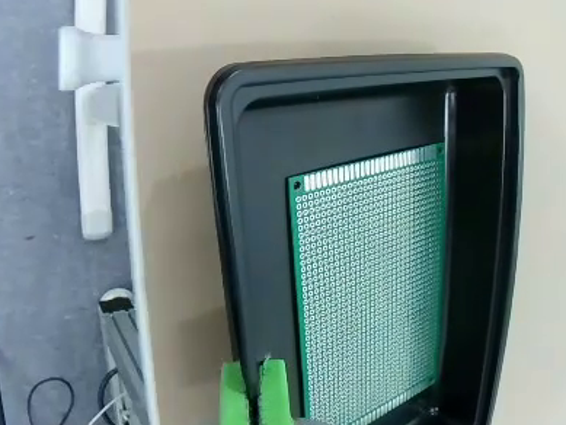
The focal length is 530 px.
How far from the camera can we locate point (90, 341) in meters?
1.086

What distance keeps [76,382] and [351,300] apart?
3.555 ft

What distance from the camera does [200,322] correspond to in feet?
0.609

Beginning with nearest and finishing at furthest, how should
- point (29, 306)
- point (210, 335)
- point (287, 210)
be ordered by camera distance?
1. point (287, 210)
2. point (210, 335)
3. point (29, 306)

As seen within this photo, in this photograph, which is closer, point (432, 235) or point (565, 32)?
point (432, 235)

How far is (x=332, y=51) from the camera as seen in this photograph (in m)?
0.190

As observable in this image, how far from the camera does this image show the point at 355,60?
5.27 inches

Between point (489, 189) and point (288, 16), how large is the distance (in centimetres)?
9.7

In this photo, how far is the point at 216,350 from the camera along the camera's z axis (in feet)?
0.628

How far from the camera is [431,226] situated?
0.651 ft

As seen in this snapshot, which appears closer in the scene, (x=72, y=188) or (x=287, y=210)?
(x=287, y=210)

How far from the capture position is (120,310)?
3.507ft

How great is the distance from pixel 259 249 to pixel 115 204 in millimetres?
964

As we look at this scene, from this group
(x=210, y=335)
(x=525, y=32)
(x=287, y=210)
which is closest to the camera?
(x=287, y=210)

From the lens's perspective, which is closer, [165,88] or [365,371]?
[165,88]

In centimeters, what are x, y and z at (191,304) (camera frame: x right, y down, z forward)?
(-3.3, 3.3, 18.3)

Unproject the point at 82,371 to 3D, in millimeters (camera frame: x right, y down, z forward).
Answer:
(-452, 356, 1086)

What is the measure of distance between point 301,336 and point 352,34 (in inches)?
4.47

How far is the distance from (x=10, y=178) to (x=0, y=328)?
1.048 feet

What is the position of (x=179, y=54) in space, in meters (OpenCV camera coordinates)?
(-0.033, -0.052, 0.164)

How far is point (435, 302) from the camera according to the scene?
210mm

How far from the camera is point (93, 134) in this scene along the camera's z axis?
0.992 m

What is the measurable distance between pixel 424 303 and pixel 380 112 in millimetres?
82
